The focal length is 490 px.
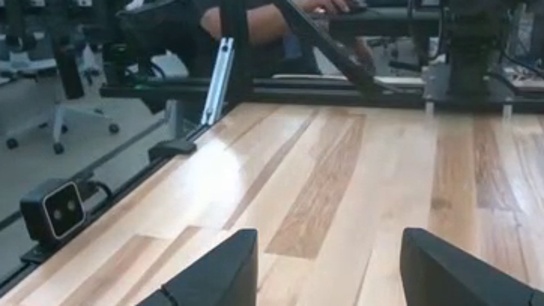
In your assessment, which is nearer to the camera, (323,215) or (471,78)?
(323,215)

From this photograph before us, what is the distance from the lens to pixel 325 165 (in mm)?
574

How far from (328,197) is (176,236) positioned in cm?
15.7

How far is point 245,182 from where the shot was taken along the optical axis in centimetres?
54.7

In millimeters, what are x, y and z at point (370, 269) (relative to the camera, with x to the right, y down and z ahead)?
(79, 94, 391)

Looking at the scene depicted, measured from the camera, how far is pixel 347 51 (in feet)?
2.429

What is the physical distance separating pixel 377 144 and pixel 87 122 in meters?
3.017

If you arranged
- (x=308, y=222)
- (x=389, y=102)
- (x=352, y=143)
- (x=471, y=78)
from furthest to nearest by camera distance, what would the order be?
(x=389, y=102)
(x=471, y=78)
(x=352, y=143)
(x=308, y=222)

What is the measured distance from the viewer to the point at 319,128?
685 millimetres

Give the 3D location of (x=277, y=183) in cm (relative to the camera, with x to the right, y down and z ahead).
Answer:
(0.6, 3.4, 54.1)

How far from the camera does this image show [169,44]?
86.4 cm

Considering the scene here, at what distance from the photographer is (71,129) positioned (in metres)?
3.198

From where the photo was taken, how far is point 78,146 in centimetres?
290.8

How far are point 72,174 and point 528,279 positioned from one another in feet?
8.215

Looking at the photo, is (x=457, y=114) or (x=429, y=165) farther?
(x=457, y=114)

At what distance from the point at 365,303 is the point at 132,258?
20.3cm

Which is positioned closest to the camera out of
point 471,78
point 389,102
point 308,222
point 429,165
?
point 308,222

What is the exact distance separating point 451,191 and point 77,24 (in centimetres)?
63.9

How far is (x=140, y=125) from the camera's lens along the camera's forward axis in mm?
3168

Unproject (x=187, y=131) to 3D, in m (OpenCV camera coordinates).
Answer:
(-0.133, -0.034, 0.781)

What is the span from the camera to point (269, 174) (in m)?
0.563

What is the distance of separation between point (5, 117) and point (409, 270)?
382.1 cm
